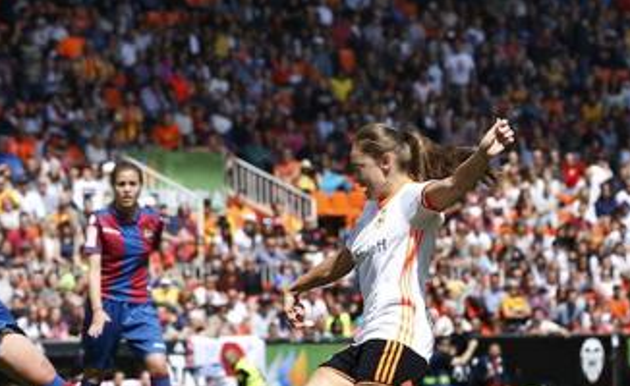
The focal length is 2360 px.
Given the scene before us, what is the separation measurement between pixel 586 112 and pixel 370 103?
444 cm

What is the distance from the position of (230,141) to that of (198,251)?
197 inches

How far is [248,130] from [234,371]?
11.2 metres

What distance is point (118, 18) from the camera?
135 feet

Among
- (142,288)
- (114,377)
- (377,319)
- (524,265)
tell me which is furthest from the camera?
(524,265)

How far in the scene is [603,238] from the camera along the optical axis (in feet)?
125

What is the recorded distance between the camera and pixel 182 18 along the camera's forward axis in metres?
41.8

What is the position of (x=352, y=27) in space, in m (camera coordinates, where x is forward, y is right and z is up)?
(43.83, 0.70, 3.07)

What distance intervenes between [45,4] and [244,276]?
8431mm

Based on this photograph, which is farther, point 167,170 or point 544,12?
point 544,12

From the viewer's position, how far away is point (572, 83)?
44.5 m

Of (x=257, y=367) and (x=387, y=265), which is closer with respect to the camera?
(x=387, y=265)

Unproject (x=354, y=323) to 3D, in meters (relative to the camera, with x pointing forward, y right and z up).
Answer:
(33.10, 0.55, -1.83)

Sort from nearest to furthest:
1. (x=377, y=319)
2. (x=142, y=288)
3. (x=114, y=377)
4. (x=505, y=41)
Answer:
(x=377, y=319) → (x=142, y=288) → (x=114, y=377) → (x=505, y=41)

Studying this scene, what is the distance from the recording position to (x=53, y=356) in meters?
28.2

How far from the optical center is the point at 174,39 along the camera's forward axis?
135 feet

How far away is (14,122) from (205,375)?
348 inches

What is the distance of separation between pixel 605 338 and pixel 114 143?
9385 millimetres

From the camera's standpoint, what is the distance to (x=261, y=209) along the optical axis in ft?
124

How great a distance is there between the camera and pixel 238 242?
3577 cm

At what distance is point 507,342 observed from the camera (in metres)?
31.8

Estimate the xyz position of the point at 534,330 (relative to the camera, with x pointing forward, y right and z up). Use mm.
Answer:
(33944, 3144, -1981)

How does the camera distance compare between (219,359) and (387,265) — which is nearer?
(387,265)
